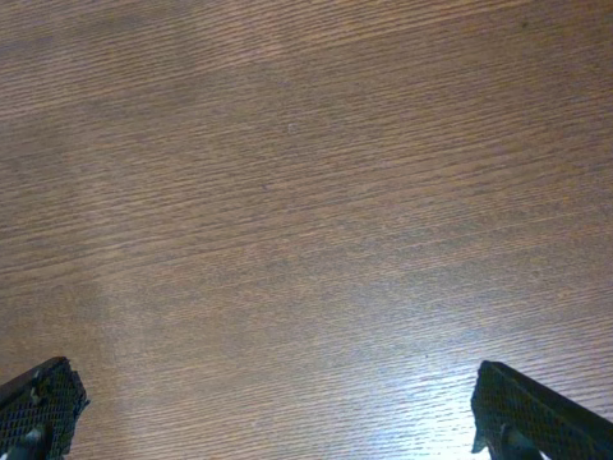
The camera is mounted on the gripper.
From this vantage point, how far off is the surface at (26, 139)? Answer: 251 millimetres.
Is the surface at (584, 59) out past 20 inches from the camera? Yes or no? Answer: No.
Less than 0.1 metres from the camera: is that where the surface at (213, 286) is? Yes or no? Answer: No.
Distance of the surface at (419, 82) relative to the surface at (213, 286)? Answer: 177 millimetres.
